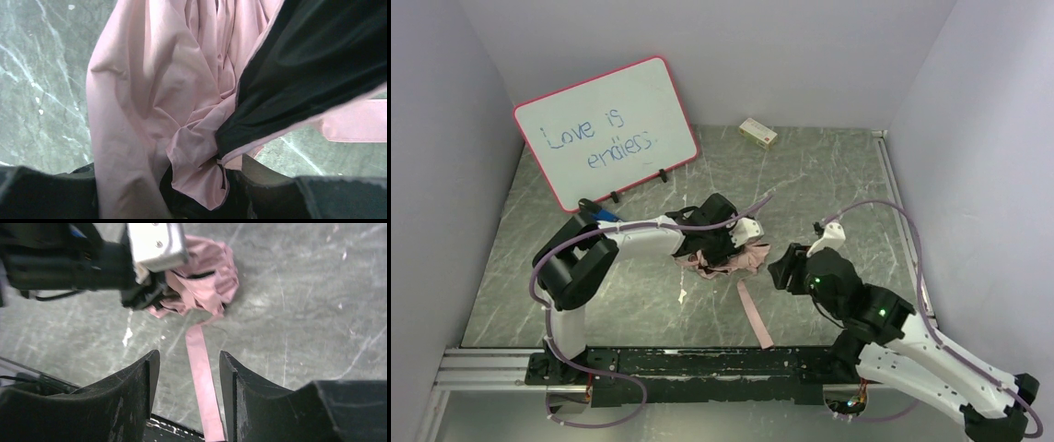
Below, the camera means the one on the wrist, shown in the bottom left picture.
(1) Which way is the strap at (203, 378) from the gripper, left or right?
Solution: For the strap at (203, 378), it's right.
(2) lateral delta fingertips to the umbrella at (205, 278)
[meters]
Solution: Around 0.015 m to the right.
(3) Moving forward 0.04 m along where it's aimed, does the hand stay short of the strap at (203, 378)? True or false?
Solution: True
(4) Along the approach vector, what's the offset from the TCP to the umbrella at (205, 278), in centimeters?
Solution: Estimated 11.8 cm.
